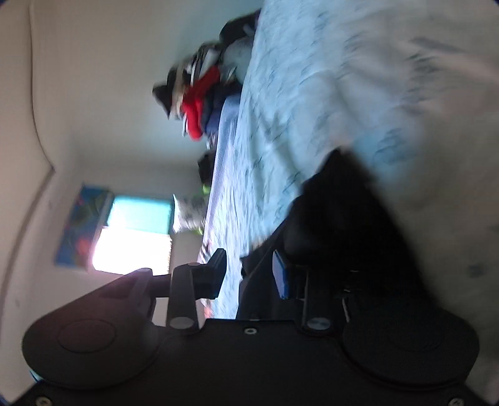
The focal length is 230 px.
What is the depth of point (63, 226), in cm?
228.7
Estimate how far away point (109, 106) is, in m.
2.21
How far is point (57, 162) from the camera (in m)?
2.31
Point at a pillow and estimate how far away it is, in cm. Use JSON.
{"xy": [189, 217], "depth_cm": 255.2}
